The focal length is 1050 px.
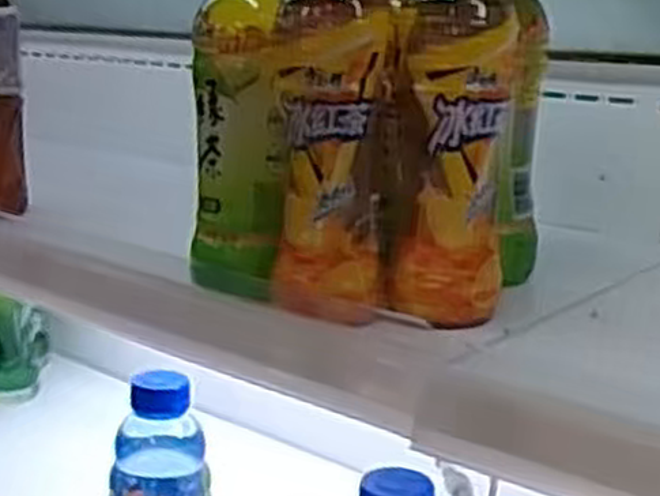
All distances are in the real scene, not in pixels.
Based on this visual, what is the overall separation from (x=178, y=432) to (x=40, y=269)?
0.157 meters

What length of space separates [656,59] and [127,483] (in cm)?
47.7

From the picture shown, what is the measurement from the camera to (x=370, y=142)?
57.6 cm

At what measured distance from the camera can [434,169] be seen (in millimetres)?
578

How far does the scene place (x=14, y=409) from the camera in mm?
1164

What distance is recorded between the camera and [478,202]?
584 millimetres

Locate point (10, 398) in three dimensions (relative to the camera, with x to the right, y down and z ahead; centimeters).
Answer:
(-36.1, 17.0, 115.8)

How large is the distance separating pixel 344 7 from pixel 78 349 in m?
0.760

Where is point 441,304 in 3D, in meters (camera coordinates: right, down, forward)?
(0.061, 0.031, 0.590)

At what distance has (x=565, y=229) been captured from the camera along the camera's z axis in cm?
85.2

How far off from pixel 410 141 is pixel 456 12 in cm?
7.4

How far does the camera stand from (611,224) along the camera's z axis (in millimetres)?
833

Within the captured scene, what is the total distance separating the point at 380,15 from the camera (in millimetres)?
565

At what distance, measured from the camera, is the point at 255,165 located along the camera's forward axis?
0.614m

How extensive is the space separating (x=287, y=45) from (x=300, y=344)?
16.8cm

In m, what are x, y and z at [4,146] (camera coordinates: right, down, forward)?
(-0.266, -0.083, 0.837)

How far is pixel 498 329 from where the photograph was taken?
1.954 feet
